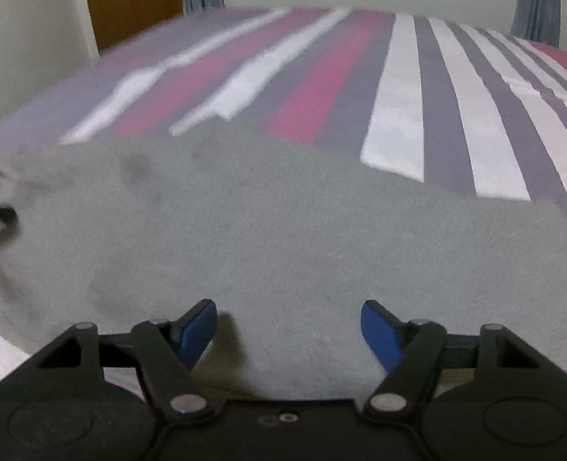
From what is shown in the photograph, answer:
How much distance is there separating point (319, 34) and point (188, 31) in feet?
1.218

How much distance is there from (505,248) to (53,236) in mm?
322

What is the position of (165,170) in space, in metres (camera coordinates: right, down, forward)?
(-0.096, -0.049, 0.267)

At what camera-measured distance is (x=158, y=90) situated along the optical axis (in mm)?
441

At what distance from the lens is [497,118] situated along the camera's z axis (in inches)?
13.34

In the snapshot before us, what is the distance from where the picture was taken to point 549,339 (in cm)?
14.0

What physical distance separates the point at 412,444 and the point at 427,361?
0.029 meters

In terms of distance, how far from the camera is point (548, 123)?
0.329 meters

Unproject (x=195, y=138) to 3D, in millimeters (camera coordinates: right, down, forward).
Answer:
(-79, -83, 297)

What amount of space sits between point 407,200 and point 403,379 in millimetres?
177

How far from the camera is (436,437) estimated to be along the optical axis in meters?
0.046

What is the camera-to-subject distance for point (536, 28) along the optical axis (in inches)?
45.09

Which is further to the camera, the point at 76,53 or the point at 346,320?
the point at 76,53

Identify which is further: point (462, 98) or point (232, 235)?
point (462, 98)

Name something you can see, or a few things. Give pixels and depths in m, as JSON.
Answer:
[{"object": "striped bed", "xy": [457, 99], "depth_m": 0.377}]

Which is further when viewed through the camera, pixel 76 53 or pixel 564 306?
pixel 76 53

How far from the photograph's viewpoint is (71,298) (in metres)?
0.182

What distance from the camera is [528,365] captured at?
65 millimetres
